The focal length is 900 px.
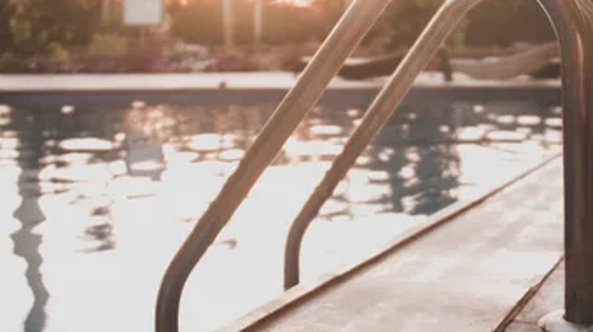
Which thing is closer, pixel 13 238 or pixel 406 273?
pixel 406 273

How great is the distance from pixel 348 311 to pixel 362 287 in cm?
27

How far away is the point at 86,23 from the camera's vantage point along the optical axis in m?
26.0

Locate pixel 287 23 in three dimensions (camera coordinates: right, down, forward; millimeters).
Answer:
(-319, -5209, 32786)

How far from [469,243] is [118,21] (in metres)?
25.1

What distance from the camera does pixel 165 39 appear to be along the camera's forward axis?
91.2 feet

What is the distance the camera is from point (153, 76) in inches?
822

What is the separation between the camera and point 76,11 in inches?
1012

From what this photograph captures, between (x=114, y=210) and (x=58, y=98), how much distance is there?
9201 millimetres

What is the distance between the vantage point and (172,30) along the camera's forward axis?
107 feet

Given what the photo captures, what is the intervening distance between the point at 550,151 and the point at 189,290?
541 centimetres

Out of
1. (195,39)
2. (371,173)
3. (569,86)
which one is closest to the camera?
(569,86)

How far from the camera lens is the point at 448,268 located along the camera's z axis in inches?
117

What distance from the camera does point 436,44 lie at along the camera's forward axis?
112 inches

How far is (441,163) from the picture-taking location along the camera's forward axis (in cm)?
816

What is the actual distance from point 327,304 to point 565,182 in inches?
31.2

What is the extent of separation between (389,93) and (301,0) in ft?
107

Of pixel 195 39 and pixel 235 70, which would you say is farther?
pixel 195 39

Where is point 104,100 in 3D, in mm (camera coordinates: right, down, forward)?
(-3118, -1069, 14765)

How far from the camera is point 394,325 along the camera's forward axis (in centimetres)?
235

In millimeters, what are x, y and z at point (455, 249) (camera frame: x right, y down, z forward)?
(579, 302, 3269)

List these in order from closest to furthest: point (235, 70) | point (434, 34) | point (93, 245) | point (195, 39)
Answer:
point (434, 34)
point (93, 245)
point (235, 70)
point (195, 39)
